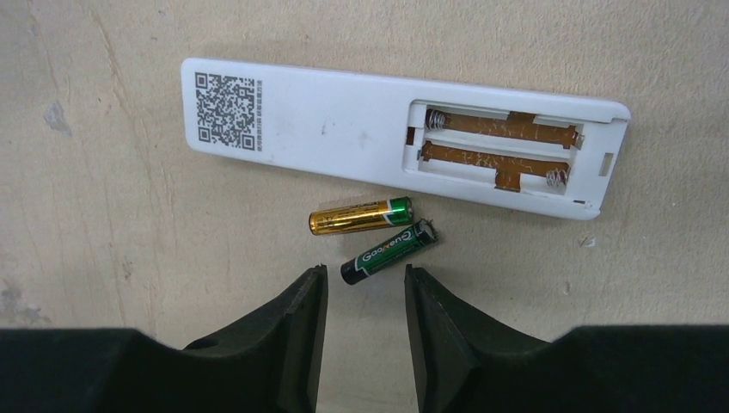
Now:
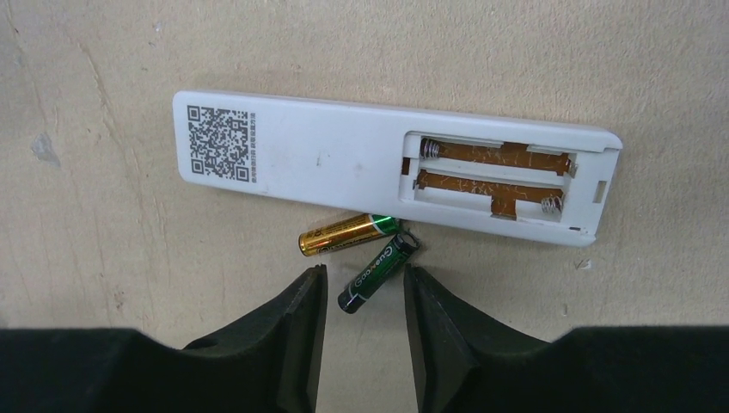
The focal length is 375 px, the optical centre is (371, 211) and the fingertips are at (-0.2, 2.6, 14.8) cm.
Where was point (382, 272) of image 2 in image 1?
[393, 254]
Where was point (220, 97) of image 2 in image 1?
[227, 64]
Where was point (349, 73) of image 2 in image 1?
[357, 43]
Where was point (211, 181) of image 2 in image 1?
[218, 149]
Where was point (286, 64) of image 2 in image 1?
[294, 33]
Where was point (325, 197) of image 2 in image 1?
[329, 167]
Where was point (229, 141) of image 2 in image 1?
[236, 109]
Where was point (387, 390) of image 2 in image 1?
[387, 364]
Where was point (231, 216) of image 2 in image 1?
[237, 187]
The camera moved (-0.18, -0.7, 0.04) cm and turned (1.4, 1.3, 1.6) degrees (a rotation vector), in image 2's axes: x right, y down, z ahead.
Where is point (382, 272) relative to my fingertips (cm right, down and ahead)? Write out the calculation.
Same point in image 1: (393, 254)
Lens distortion: small
Without the rotation = (393, 254) rotated by (-1.4, -1.3, -1.6) degrees = (386, 263)
Parallax in y = 263 - 272 = -9 px, too small to triangulate
Estimated depth ≈ 14.8 cm
Right of the camera = (x - centre x) * depth / focal length = (382 - 371) * 14.8 / 375 = 0.4 cm
Down from the camera = (y - centre y) * depth / focal length = (272 - 211) * 14.8 / 375 = 2.4 cm
Offset = (right, down, depth) - fingertips = (0.4, 2.4, 14.8) - (-0.2, 2.6, 14.8) = (0.6, -0.2, 0.0) cm
Between the fingers? yes
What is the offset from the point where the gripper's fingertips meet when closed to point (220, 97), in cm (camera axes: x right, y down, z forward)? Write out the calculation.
Same point in image 1: (227, 64)
Lens distortion: small
Without the rotation = (227, 64) rotated by (-1.4, -1.3, -1.6) degrees = (215, 77)
Parallax in y = 77 - 97 = -20 px
Pixels from centre = 77 - 211 = -134 px
Depth = (focal length * move down - pixels from centre * move ahead) / parallax = (375 * (-0.7) - (-134) * 0.04) / (-20) = (-262.5 - (-5.36)) / (-20) = -257.14 / (-20) = 12.9 cm
Right of the camera = (x - centre x) * depth / focal length = (220 - 371) * 12.9 / 375 = -5.2 cm
Down from the camera = (y - centre y) * depth / focal length = (97 - 211) * 12.9 / 375 = -3.9 cm
Offset = (right, down, depth) - fingertips = (-5.2, -3.9, 12.9) - (-0.2, 2.6, 14.8) = (-5.0, -6.5, -1.9) cm
Between the fingers? no
